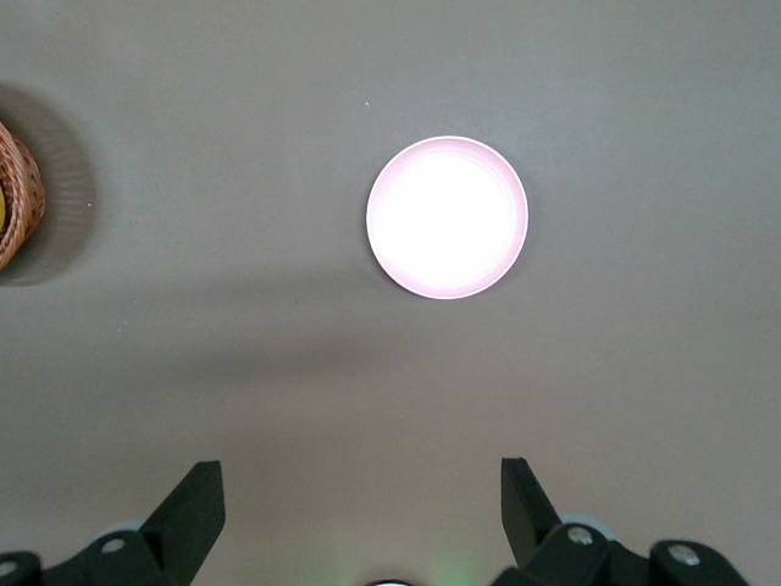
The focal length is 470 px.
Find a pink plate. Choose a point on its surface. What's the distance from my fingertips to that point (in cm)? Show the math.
Where the fingertips would meet: at (362, 467), depth ≈ 16.4 cm
Pink plate: at (447, 216), depth ≈ 58.7 cm
Forward = object depth - fingertip depth = 58.7 - 16.4 = 42.3 cm
Right of the fingertips ≈ 7.7 cm
Down from the fingertips ≈ -15.7 cm
Total distance = sqrt(forward^2 + right^2 + down^2) = sqrt(42.3^2 + 7.7^2 + (-15.7)^2) = 45.8 cm
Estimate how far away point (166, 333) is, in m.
0.627
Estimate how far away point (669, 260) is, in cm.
60.3
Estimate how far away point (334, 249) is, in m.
0.604
